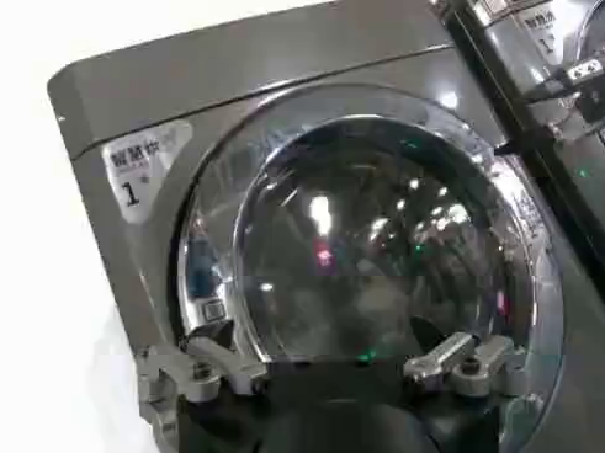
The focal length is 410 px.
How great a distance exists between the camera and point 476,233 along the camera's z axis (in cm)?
57.7

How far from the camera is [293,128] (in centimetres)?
55.0

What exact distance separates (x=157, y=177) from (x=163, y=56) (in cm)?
18.5

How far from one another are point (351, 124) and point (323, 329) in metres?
0.280

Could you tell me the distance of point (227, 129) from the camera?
557 millimetres

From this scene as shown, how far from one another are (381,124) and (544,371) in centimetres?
39.8

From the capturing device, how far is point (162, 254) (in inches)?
20.08

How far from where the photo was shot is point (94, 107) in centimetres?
55.1

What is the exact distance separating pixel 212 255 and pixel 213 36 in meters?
0.332

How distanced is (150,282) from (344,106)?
34.7 centimetres

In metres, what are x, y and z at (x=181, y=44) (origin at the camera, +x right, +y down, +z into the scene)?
(-0.174, -0.261, 0.589)

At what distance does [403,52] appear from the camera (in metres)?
0.651

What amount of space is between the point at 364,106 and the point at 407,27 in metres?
0.205

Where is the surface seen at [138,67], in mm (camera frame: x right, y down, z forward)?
(-228, -222, 570)

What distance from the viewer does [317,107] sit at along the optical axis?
563 mm

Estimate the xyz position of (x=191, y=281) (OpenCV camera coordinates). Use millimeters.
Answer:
(-132, 66, 488)

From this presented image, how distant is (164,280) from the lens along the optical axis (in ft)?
1.651

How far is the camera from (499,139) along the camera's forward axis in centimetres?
65.0
